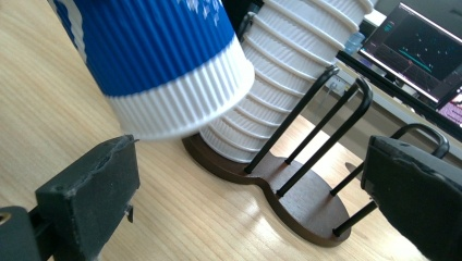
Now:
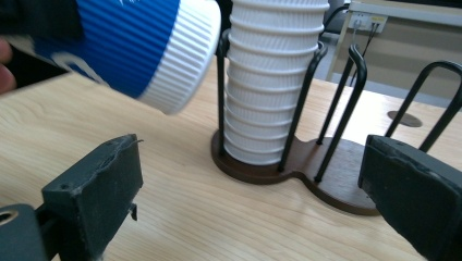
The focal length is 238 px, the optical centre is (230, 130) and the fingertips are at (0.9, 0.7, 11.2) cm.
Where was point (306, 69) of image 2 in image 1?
[316, 79]
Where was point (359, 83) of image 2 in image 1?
[358, 112]
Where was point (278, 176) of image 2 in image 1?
[244, 176]
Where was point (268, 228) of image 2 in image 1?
[219, 224]
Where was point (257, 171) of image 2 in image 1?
[225, 164]
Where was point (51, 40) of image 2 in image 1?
out of view
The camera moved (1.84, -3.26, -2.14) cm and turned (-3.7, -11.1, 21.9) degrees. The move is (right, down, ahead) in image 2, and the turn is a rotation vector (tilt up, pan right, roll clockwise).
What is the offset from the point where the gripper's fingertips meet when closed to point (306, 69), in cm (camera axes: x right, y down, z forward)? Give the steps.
Match in image 1: (316, 79)
Lens distortion: small
With the camera's turn undone = (316, 79) rotated by (3.7, 11.1, -21.9) degrees = (342, 17)
Disparity in y = 17 - 69 = -52 px
Pixels from centre = 17 - 130 = -113 px
Depth = (focal length * move down - pixels from centre * move ahead) / disparity = (238 * (-3.26) - (-113) * (-2.14)) / (-52) = (-775.88 - 241.82) / (-52) = -1017.7 / (-52) = 19.6 cm
Right of the camera = (x - centre x) * depth / focal length = (306 - 230) * 19.6 / 238 = 6.3 cm
Down from the camera = (y - centre y) * depth / focal length = (69 - 130) * 19.6 / 238 = -5.0 cm
Offset = (right, down, depth) - fingertips = (6.3, -5.0, 19.6) - (0.9, 0.7, 11.2) = (5.4, -5.7, 8.4) cm
If I closed now, would that point be between the fingertips? no
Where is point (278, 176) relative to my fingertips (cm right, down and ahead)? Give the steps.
Match in image 1: (244, 176)
Lens distortion: small
With the camera's turn undone = (244, 176) rotated by (3.7, 11.1, -21.9) degrees = (304, 144)
Disparity in y = 144 - 176 = -32 px
Pixels from centre = 144 - 130 = 14 px
Depth = (focal length * move down - pixels from centre * move ahead) / disparity = (238 * (-3.26) - 14 * (-2.14)) / (-32) = (-775.88 - (-29.96)) / (-32) = -745.92 / (-32) = 23.3 cm
Right of the camera = (x - centre x) * depth / focal length = (278 - 230) * 23.3 / 238 = 4.7 cm
Down from the camera = (y - centre y) * depth / focal length = (176 - 130) * 23.3 / 238 = 4.5 cm
Offset = (right, down, depth) - fingertips = (4.7, 4.5, 23.3) - (0.9, 0.7, 11.2) = (3.8, 3.8, 12.1) cm
If I closed now, would that point be between the fingertips? no
